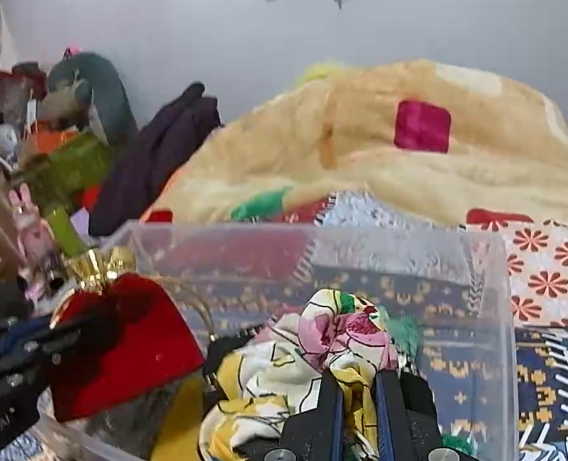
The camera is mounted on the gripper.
Would the surface at (271, 287) be more than 20 in from the camera in this shot? Reply YES or NO. NO.
Give the depth of the surface at (27, 246) relative to the camera. In inches, please. Number only. 39.1
I want the one farther from the camera, the surface at (248, 269) or the surface at (370, 42). surface at (370, 42)
Which is the more distant of the surface at (64, 149) and the surface at (357, 9)? surface at (64, 149)
At what distance from the camera does the surface at (181, 146) appear in inches? Number only. 32.6
How far do you reckon the surface at (248, 269) is from the surface at (370, 42) in inches? Number only. 49.7
